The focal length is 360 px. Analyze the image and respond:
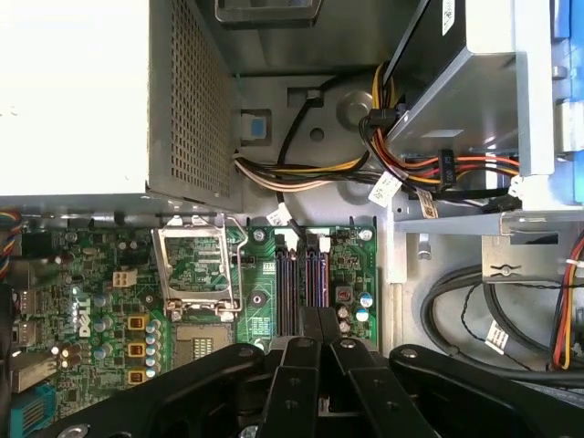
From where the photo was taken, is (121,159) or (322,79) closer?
(121,159)

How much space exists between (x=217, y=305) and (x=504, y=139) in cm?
20.0

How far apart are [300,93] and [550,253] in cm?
18.4

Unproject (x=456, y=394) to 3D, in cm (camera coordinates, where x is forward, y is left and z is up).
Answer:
(9.4, -4.3, -4.5)

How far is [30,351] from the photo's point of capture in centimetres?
24.3

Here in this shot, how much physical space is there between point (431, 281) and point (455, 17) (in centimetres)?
18.6

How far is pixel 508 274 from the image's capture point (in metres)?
0.197

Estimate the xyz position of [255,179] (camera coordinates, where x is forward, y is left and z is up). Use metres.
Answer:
(0.235, 0.025, 0.029)

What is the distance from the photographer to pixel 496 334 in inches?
9.62

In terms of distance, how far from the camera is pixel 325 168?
0.246 m

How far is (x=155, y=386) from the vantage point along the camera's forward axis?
0.301 feet

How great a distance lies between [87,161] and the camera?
0.106 metres

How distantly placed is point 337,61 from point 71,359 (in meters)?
0.270

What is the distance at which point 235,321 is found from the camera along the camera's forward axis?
0.245 m

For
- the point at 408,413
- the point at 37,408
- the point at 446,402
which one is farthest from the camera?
the point at 37,408

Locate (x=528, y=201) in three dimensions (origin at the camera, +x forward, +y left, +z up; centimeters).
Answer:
(9.8, -6.5, 0.6)

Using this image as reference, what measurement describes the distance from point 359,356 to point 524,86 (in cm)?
9.0

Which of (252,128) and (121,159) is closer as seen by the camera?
(121,159)

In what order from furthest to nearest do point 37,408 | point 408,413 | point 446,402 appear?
point 37,408
point 446,402
point 408,413

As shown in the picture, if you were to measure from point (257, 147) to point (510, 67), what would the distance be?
0.566 feet

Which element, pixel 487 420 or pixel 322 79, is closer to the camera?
pixel 487 420

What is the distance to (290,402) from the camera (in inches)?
3.22

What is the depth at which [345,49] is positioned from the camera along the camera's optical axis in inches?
8.52
